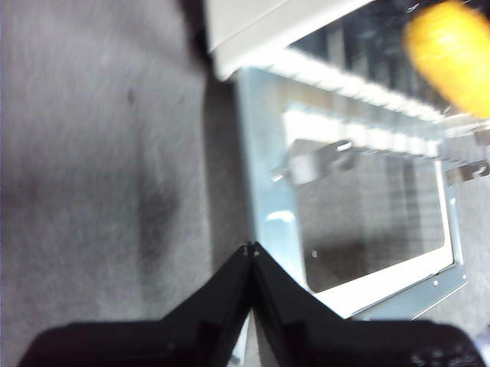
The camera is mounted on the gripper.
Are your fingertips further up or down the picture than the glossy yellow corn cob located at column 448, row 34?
down

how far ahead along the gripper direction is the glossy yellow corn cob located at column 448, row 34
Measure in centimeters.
10.4

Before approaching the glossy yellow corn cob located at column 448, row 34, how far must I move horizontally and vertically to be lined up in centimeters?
10.8 to the right / 8.1 up

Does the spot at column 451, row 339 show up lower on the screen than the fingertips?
yes

